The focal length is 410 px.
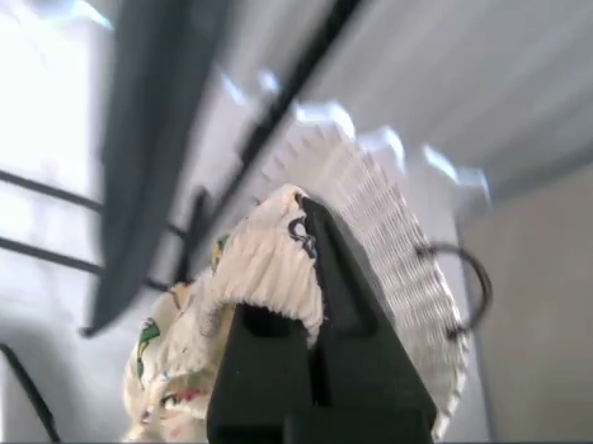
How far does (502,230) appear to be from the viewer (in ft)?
4.35

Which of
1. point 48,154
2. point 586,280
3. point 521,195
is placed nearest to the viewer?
point 48,154

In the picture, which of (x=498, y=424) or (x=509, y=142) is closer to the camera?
(x=498, y=424)

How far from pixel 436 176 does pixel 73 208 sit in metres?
1.19

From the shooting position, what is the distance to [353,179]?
74.1cm

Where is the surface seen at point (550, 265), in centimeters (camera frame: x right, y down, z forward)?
(68.5, 11.9, 116.9)

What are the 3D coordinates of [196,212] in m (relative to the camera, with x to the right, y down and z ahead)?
(-0.252, -0.024, 1.004)

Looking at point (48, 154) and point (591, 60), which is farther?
point (591, 60)

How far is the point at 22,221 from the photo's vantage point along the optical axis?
80.8 cm

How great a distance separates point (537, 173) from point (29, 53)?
1589mm

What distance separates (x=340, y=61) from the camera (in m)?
1.14

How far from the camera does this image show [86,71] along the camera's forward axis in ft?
3.40

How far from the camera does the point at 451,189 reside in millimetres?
1527

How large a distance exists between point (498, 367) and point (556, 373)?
15.0 cm

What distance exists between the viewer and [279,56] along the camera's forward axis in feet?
3.76

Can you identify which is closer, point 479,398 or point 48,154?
point 48,154

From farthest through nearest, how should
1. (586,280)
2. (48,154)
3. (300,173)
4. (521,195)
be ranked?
(521,195), (586,280), (48,154), (300,173)

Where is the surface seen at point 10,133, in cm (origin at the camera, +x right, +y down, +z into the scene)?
(-65.6, -20.3, 87.6)

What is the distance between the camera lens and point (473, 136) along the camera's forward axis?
1.37 m

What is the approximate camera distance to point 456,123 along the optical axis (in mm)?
1299

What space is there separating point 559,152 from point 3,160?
159.3 centimetres

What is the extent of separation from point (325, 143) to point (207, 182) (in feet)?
1.50

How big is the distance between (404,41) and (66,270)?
0.99m
